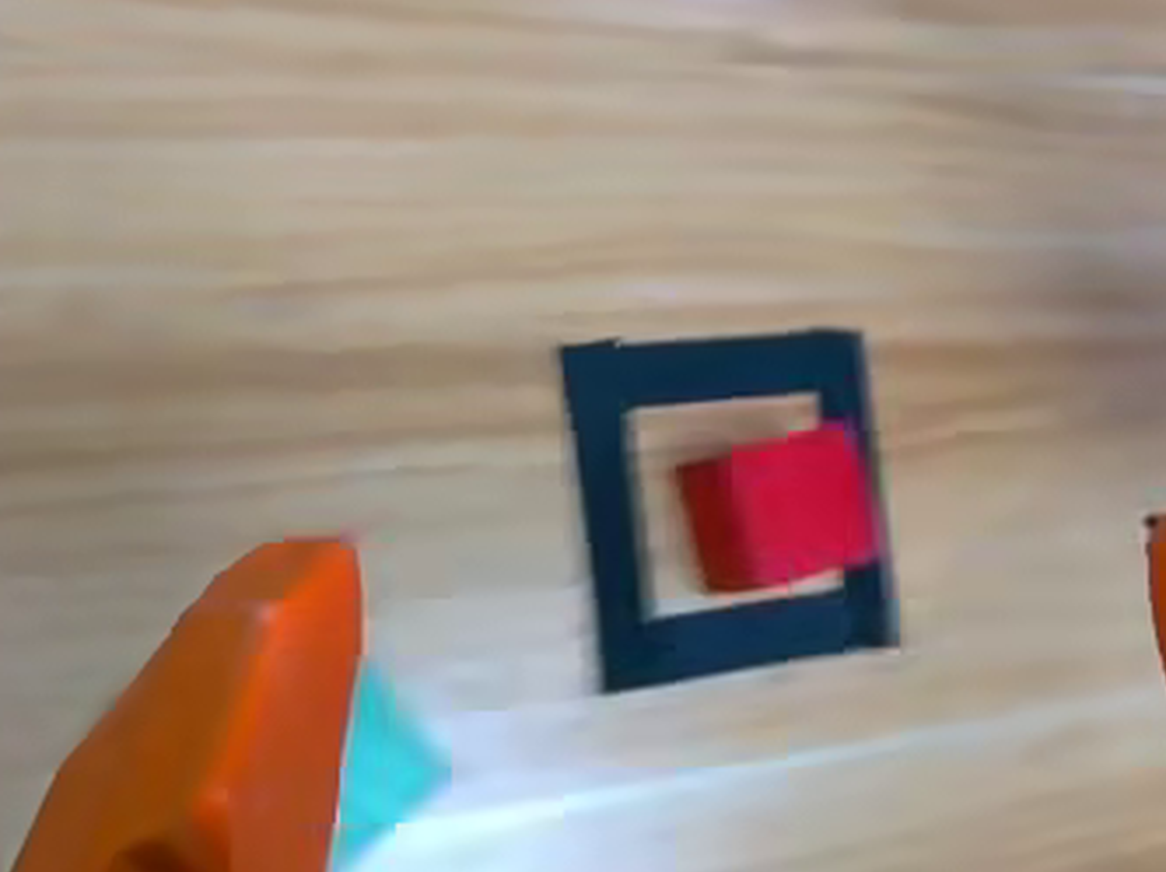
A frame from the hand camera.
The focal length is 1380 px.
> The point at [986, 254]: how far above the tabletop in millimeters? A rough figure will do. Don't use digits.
zero millimetres
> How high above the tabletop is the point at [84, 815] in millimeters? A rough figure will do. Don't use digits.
two hundred seventy-eight millimetres
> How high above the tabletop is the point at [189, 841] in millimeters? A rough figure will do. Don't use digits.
two hundred eighty-two millimetres
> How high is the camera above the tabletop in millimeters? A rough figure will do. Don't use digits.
three hundred eighty-six millimetres
